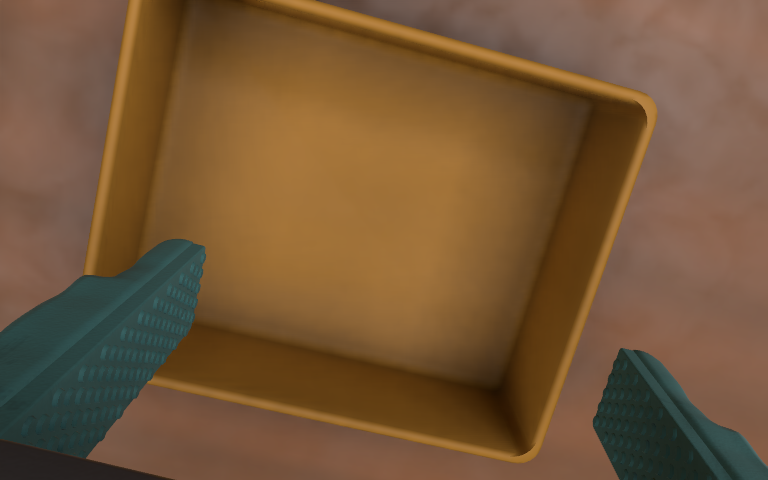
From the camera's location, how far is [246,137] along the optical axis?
10.12 inches

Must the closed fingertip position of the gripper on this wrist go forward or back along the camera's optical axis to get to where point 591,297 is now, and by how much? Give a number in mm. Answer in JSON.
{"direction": "forward", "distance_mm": 40}

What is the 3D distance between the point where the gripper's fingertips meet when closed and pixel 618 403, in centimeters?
5.7

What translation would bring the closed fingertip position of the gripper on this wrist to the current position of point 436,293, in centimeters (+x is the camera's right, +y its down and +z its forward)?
(1.6, -0.5, 9.2)

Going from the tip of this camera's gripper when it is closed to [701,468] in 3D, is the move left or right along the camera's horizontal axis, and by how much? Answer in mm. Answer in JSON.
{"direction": "right", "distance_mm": 55}

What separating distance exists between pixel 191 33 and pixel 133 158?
0.053 m

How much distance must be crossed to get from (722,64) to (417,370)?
0.166 meters

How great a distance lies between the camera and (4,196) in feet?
0.863

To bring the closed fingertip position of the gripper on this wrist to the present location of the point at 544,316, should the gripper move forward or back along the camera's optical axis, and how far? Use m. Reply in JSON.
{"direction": "forward", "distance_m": 0.071}

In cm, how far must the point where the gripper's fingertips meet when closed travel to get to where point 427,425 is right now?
7.0

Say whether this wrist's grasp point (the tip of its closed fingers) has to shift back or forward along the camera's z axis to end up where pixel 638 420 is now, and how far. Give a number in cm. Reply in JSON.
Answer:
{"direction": "back", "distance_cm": 2.3}

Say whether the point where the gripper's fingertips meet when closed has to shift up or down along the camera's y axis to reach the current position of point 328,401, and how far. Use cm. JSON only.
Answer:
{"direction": "down", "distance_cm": 3.0}

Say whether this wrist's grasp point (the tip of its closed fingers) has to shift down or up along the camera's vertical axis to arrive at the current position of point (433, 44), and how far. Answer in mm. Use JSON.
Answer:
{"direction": "up", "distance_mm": 83}

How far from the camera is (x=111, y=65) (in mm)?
253

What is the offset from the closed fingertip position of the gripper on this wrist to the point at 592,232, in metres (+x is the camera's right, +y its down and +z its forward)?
(0.064, -0.028, 0.046)

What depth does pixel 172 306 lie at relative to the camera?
15.8 centimetres

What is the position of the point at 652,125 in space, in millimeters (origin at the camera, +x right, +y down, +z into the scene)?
(82, -35, 211)

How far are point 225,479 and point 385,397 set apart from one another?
0.093m

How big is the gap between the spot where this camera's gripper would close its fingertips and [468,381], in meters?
0.109

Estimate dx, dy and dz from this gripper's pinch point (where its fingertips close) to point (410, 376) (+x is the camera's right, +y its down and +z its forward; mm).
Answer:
(5, 29, 93)
